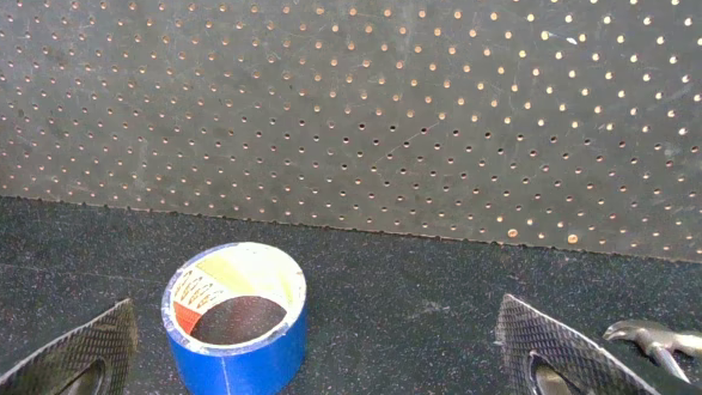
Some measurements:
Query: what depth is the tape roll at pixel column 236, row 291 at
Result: Roughly 29.4 cm.
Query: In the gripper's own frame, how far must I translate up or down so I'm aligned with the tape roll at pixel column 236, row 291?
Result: Down: 13.7 cm.
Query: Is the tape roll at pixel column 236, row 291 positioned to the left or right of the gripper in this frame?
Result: Left.
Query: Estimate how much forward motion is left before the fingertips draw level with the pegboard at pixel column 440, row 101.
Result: Roughly 23.6 cm.
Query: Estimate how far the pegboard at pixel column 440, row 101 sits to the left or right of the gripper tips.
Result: Right: 9.4 cm.
